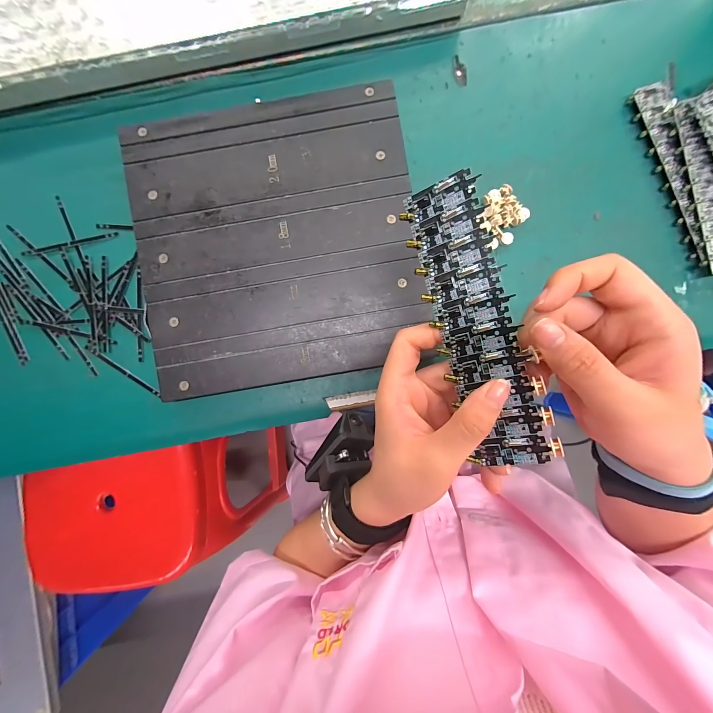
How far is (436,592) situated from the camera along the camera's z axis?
0.191 meters

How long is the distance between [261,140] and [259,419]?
9.06 inches

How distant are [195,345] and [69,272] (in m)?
0.131

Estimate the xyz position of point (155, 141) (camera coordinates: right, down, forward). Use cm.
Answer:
(-16.4, -17.5, 24.6)

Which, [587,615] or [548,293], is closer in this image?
[548,293]

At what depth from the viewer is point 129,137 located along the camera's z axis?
0.806ft

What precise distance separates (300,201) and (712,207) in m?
0.331

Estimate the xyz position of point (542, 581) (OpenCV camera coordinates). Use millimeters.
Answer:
(116, 140, 188)

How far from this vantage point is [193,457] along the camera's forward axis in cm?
51.9

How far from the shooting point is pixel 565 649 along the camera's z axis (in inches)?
6.20

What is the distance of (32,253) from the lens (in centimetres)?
26.1

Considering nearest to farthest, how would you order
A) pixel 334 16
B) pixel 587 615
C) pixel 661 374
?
pixel 661 374 → pixel 587 615 → pixel 334 16

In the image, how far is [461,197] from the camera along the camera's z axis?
15.8 cm

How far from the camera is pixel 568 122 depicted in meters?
0.258

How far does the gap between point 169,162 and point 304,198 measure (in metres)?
0.114

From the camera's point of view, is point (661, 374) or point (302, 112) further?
point (302, 112)

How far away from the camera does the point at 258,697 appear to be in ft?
0.532

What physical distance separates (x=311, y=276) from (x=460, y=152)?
169 mm

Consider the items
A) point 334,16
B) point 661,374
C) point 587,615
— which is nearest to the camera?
point 661,374

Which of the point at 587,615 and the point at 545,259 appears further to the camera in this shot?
the point at 545,259

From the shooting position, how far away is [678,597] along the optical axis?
7.05 inches

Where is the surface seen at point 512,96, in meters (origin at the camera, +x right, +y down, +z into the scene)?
(0.134, -0.224, 0.259)

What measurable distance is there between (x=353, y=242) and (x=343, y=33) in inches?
6.82
